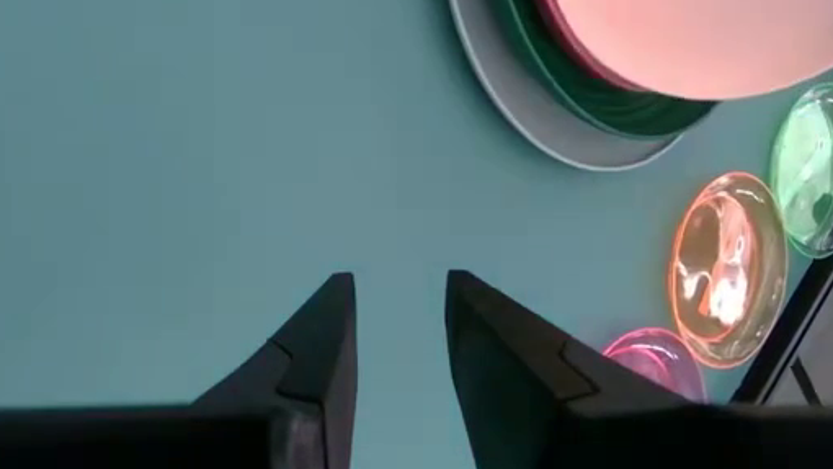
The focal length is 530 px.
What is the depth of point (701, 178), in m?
0.417
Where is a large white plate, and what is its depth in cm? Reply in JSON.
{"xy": [590, 149], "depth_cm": 34.2}
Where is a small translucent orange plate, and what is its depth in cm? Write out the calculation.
Pixel: (727, 270)
Opposite edges: (727, 174), (727, 366)
Span in pixels = 366 - 174 = 192 px
Physical span ≈ 15.9 cm
Depth = focal length * physical span / span in pixels = 530 * 15.9 / 192 = 43.9 cm
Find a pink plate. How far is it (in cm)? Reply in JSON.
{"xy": [712, 5], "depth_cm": 30.4}
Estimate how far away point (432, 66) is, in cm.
30.0
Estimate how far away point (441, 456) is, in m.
0.318
